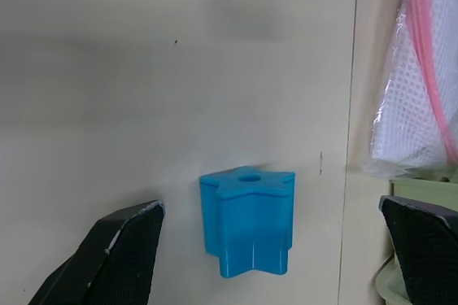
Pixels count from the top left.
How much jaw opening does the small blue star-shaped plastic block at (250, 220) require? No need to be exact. 32mm.
